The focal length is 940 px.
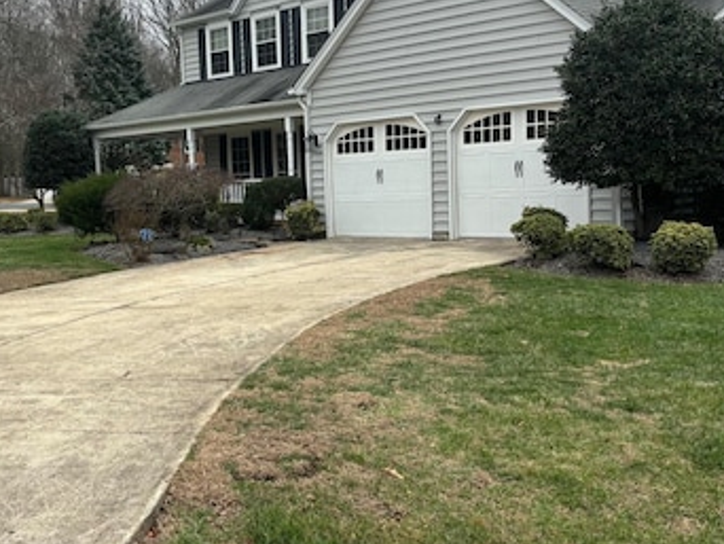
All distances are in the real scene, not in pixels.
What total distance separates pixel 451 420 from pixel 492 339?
2205mm

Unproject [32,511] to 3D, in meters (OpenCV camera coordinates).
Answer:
(-1.49, 1.08, 4.11)

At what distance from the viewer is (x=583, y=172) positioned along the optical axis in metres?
13.3

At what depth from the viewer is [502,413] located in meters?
5.85

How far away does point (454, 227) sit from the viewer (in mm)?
16263

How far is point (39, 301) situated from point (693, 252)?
7822mm

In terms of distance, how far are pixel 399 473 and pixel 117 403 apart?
2.09 metres

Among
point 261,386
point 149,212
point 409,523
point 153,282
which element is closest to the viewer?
point 409,523

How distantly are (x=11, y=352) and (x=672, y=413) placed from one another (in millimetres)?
5131

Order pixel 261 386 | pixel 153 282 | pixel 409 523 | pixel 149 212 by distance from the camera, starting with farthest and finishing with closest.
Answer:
1. pixel 149 212
2. pixel 153 282
3. pixel 261 386
4. pixel 409 523

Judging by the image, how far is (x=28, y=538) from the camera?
3810 mm

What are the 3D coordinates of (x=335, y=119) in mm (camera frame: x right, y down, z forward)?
(-516, -2895, 17870)

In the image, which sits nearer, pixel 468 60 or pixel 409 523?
pixel 409 523

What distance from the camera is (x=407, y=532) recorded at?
4311 millimetres

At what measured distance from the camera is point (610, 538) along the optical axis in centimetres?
443

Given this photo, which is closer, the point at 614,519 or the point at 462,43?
the point at 614,519

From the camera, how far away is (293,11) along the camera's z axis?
23.1 metres

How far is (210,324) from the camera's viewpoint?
8733mm

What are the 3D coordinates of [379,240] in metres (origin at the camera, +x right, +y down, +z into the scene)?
(0.30, -0.57, 16.83)

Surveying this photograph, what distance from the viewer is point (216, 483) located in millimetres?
4587

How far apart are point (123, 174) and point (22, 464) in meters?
12.6

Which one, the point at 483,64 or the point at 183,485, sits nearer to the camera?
the point at 183,485

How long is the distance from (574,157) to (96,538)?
10504 millimetres
